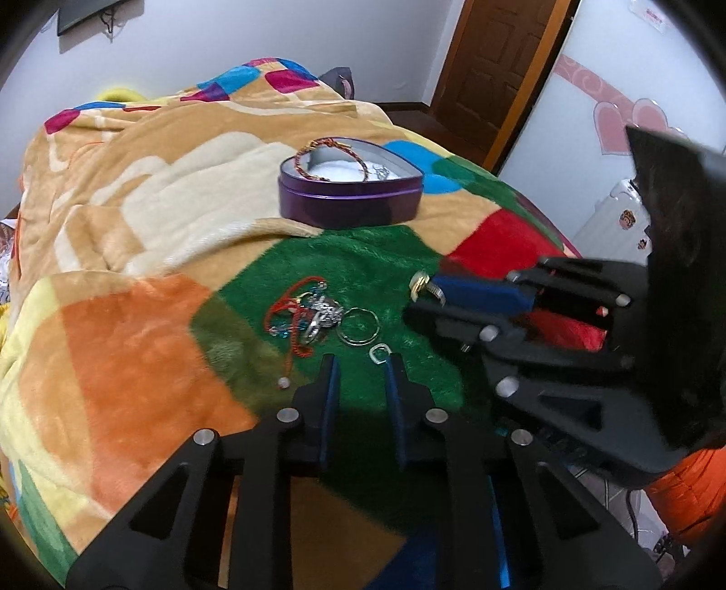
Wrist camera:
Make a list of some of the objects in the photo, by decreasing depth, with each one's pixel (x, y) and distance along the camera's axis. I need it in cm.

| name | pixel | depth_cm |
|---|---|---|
| silver chain jewelry | [382, 173] | 20.2 |
| red braided bracelet | [331, 142] | 19.6 |
| red string bracelet | [287, 302] | 14.4 |
| silver hoop | [312, 331] | 13.6 |

